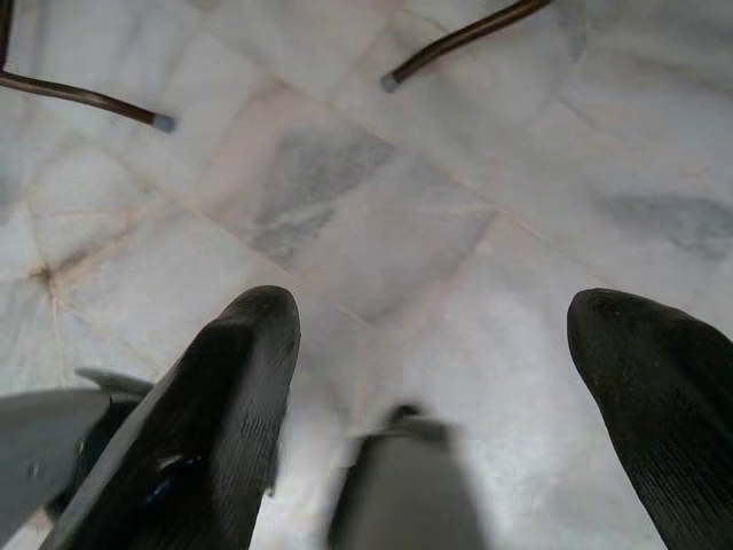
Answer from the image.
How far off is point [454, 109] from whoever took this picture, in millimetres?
715
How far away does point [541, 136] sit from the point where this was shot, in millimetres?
693
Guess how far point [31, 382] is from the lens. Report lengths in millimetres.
733
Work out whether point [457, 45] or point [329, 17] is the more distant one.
point [329, 17]
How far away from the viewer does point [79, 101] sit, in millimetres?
720
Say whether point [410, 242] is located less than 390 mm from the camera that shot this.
Nope
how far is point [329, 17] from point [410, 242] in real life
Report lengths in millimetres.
431
